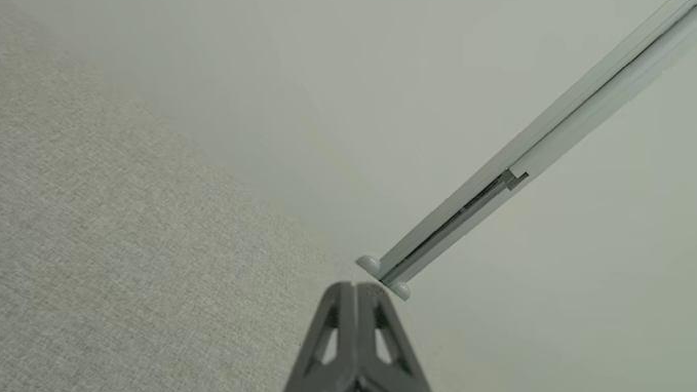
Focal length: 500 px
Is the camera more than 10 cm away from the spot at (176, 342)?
yes

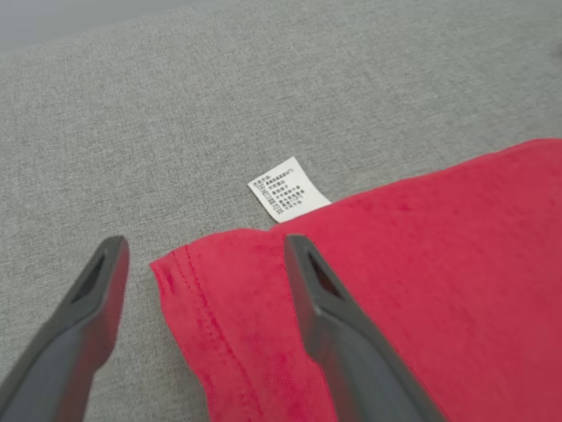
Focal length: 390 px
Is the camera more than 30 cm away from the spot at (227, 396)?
no

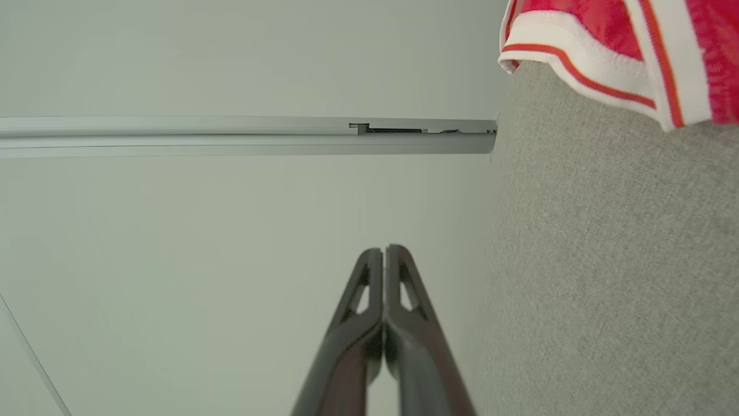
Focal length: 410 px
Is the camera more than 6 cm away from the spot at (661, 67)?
yes

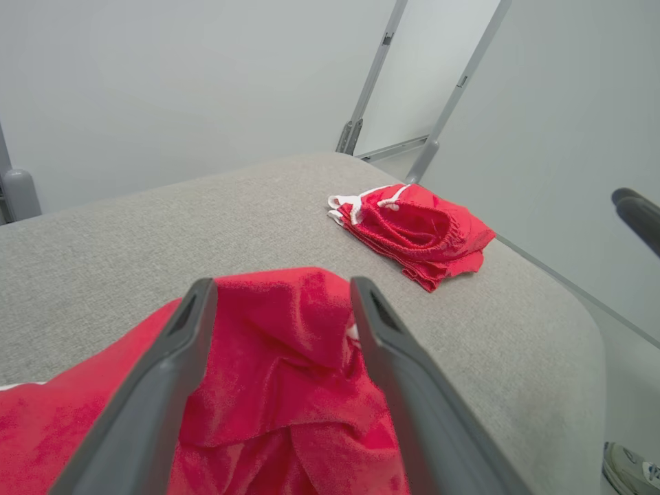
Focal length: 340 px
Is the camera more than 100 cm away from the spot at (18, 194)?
no

